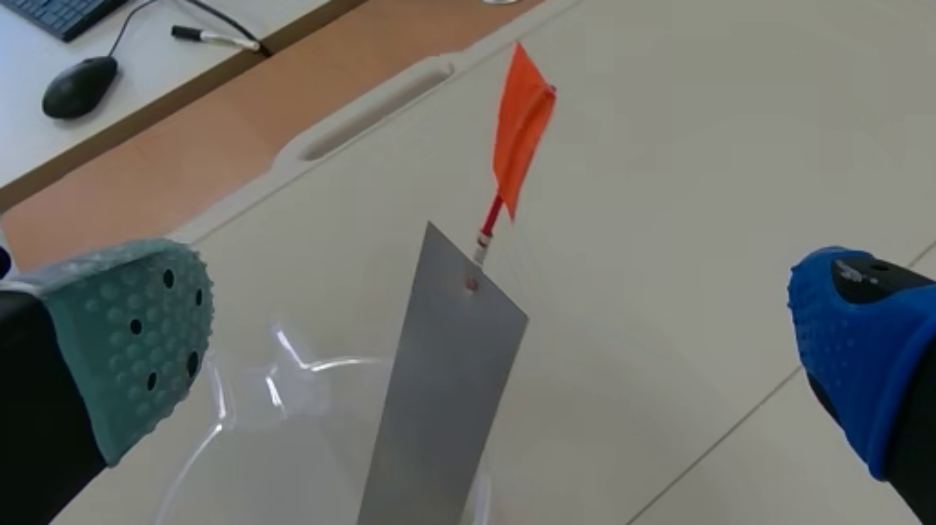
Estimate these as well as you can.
Okay, and how long is the mouse?
=> Somewhere around 10.1cm.
